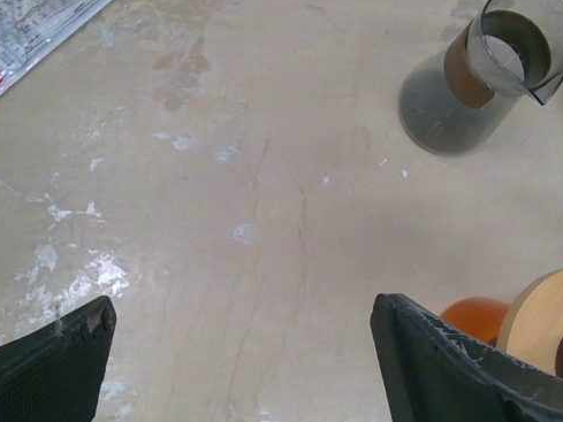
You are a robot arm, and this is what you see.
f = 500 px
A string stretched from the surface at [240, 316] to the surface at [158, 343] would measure 0.07 m.
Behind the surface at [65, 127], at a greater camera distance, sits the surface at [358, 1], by 0.06 m.
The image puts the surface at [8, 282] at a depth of 0.38 m.
